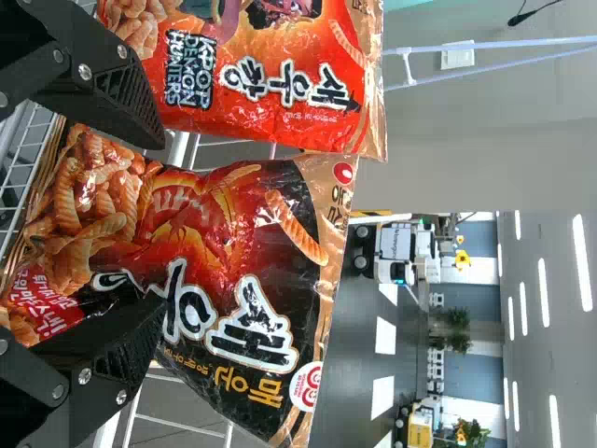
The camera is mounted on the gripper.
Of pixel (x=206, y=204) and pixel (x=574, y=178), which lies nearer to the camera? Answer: pixel (x=206, y=204)
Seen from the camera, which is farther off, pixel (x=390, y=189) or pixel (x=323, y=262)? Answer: pixel (x=390, y=189)
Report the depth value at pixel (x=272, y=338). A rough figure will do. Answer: 19 centimetres
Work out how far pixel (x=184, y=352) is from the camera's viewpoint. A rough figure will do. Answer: 20 centimetres
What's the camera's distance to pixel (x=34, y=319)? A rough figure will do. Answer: 19 centimetres
